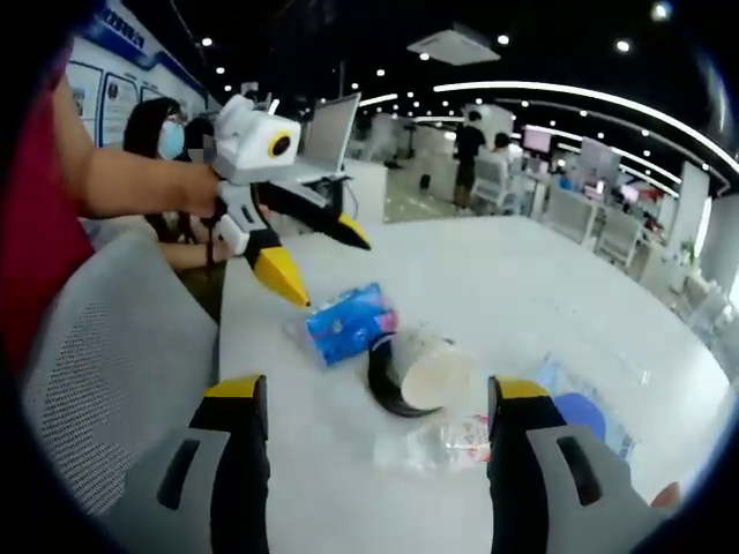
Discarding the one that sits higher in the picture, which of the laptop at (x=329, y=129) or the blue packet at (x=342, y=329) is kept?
The blue packet
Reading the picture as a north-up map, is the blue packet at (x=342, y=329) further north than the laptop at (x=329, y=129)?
No
